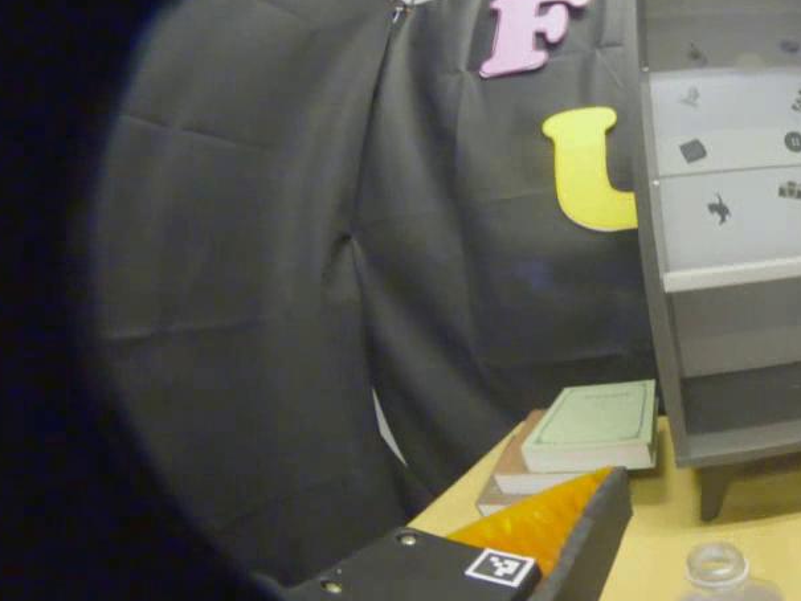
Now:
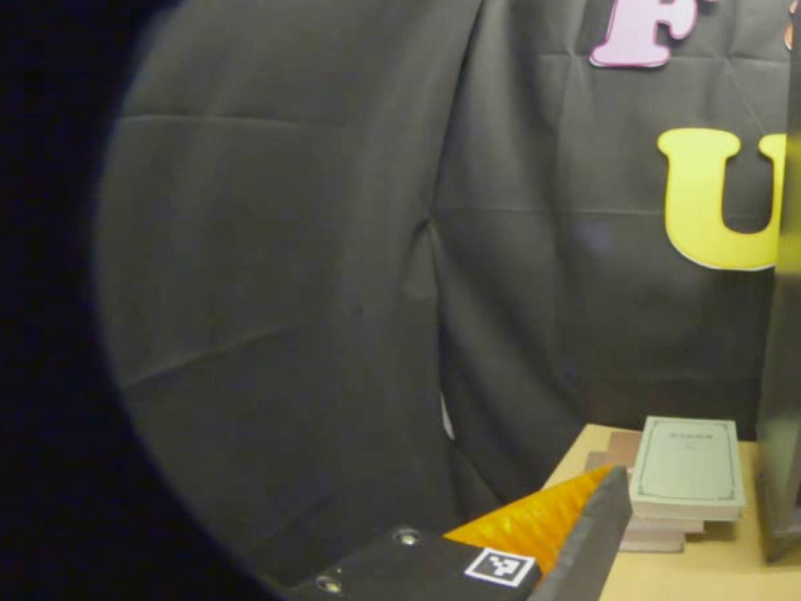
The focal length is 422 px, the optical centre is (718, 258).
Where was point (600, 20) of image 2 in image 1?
[486, 39]
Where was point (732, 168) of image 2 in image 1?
[612, 137]
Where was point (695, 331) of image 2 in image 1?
[604, 298]
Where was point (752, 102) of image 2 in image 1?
[622, 80]
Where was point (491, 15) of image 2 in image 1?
[396, 52]
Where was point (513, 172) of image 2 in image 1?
[420, 178]
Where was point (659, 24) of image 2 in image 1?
[537, 33]
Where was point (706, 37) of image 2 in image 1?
[578, 37]
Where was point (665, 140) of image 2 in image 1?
[549, 125]
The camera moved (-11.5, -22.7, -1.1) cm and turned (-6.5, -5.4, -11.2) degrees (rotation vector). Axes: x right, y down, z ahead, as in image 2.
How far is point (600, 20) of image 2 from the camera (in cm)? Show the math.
In image 1: (486, 39)
Lens distortion: too large to triangulate
Estimated depth: about 87.8 cm
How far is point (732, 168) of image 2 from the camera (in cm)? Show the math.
In image 1: (612, 137)
Lens distortion: too large to triangulate
Estimated depth: about 89.9 cm
